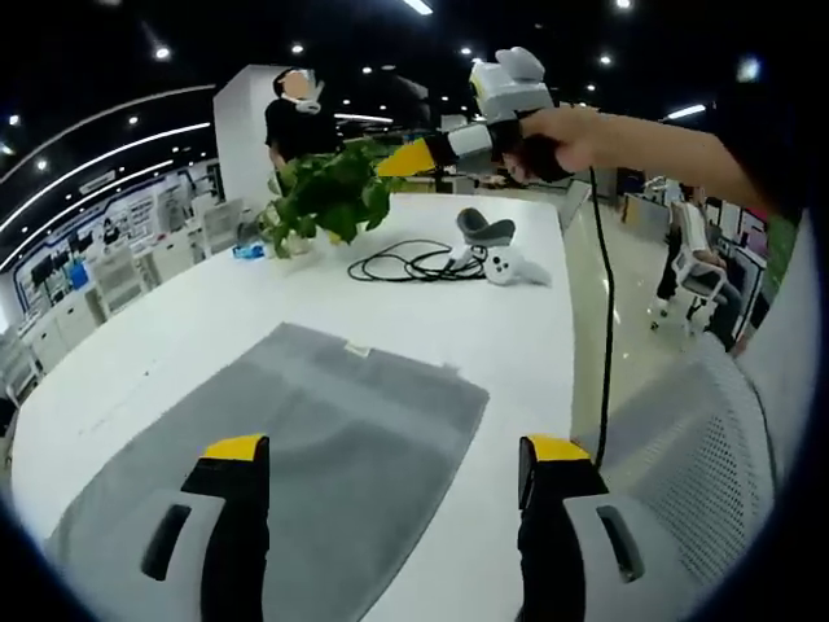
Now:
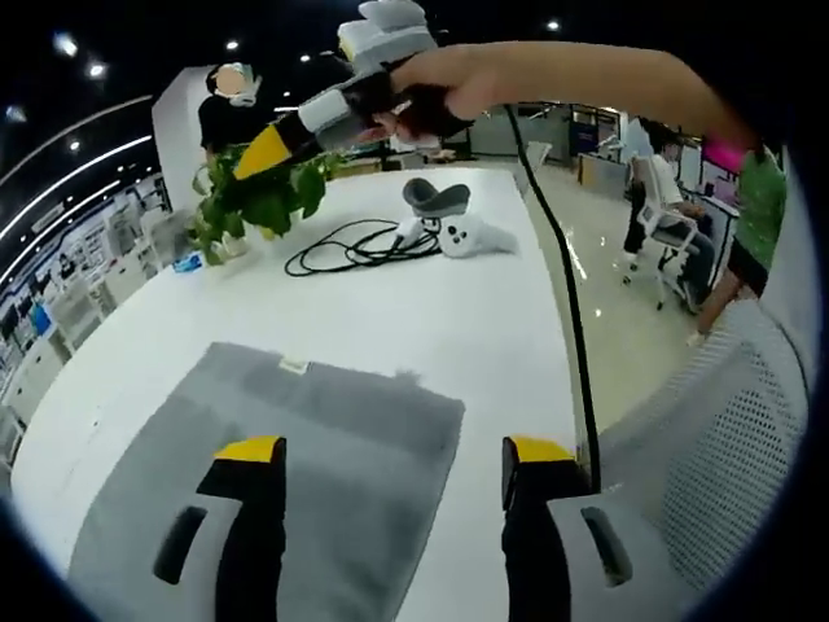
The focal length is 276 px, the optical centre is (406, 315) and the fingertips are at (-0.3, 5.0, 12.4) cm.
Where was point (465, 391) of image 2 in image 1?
[491, 385]
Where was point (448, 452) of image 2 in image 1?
[473, 426]
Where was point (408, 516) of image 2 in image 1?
[433, 474]
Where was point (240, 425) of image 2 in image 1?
[306, 391]
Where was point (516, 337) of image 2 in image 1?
[538, 354]
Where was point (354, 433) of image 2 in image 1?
[403, 405]
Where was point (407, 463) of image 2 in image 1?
[439, 431]
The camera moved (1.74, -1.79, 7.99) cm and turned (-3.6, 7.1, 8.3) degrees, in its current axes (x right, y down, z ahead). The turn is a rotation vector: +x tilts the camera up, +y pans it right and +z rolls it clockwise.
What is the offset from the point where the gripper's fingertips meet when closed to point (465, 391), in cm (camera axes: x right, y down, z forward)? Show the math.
Same point in image 1: (491, 385)
Lens distortion: small
With the camera's turn undone = (491, 385) rotated by (3.6, -7.1, -8.3) degrees = (462, 355)
Disparity in y = 355 − 391 = -36 px
Pixels from centre = 355 − 315 = 40 px
Depth = (focal length × move down − pixels from centre × move ahead) / disparity = (276 × (-1.79) − 40 × 7.99) / (-36) = (-494.04 − 319.6) / (-36) = -813.64 / (-36) = 22.6 cm
Right of the camera ≈ 5.0 cm
Down from the camera ≈ 6.5 cm
Offset = (right, down, depth) − fingertips = (5.0, 6.5, 22.6) − (-0.3, 5.0, 12.4) = (5.3, 1.5, 10.2) cm
Between the fingers? no
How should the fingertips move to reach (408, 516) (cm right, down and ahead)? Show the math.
Same point in image 1: (433, 474)
Lens distortion: too large to triangulate
Depth by eye ≈ 15.1 cm
Right of the camera ≈ 0.2 cm
Down from the camera ≈ 13.7 cm
Offset = (right, down, depth) − fingertips = (0.2, 13.7, 15.1) − (-0.3, 5.0, 12.4) = (0.5, 8.7, 2.7) cm
Between the fingers? no
